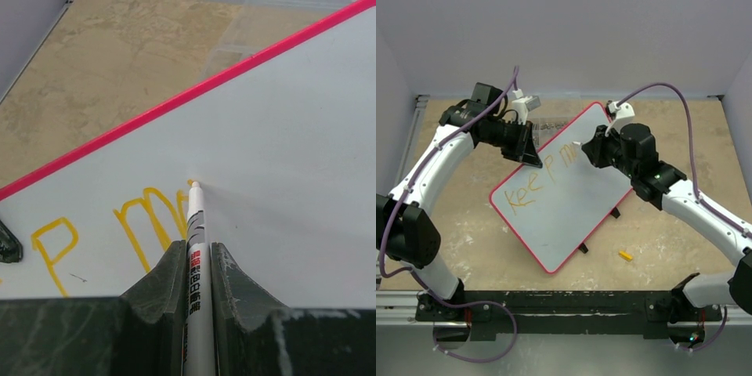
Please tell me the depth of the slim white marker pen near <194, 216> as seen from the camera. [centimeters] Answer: ~15.4 cm
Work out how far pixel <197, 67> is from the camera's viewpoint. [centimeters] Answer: ~51.3 cm
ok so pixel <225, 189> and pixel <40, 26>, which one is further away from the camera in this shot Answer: Pixel <40, 26>
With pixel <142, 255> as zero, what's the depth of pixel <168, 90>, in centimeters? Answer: ~30.9 cm
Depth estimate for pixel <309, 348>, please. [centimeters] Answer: ~3.1 cm
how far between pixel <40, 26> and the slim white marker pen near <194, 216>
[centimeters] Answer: ~73.2 cm
